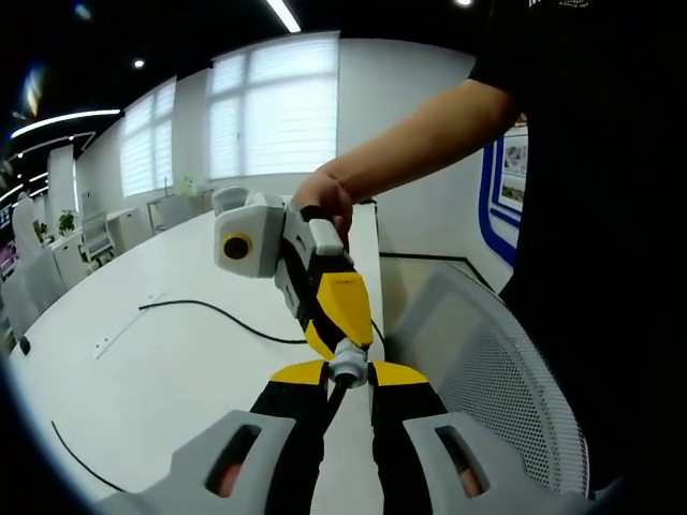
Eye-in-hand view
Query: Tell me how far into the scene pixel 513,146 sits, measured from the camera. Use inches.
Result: 49.9
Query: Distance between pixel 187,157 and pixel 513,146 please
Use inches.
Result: 150.5
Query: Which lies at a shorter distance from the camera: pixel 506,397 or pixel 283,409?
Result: pixel 283,409
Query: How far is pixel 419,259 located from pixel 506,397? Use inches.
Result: 99.2
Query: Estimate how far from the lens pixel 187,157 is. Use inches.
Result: 94.8
